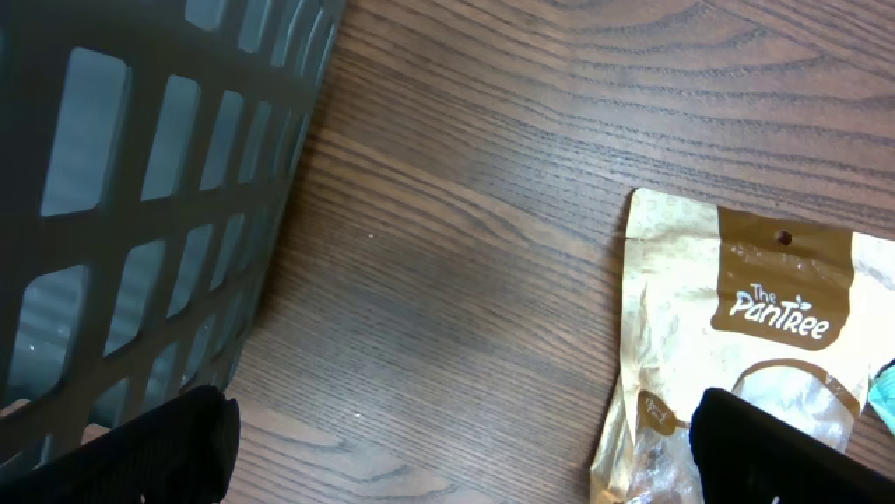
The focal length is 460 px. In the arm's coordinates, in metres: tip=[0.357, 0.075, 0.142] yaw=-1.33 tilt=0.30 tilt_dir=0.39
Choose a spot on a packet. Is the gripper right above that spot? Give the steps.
Packet: pixel (760, 293)
Going straight down, the gripper lands at: (460, 270)
Error right in the image ≈ 0.152 m
Error up in the image ≈ -0.006 m
Image right, in the arm's axes = (cos(yaw), sin(yaw)) = (cos(-1.33), sin(-1.33)) = (0.238, -0.971)
Image up, in the arm's axes = (-sin(yaw), cos(yaw)) = (0.971, 0.238)
Move = error right × image right + error up × image up = 0.152 × (0.238, -0.971) + (-0.006) × (0.971, 0.238) = (0.030, -0.149) m
Goal = tip + move = (0.357, 0.075) + (0.030, -0.149) = (0.387, -0.074) m
Length of the move = √(0.030² + (-0.149)²) = 0.152 m
Lined up (within 0.02 m)? 0.152 ≥ 0.02, so no
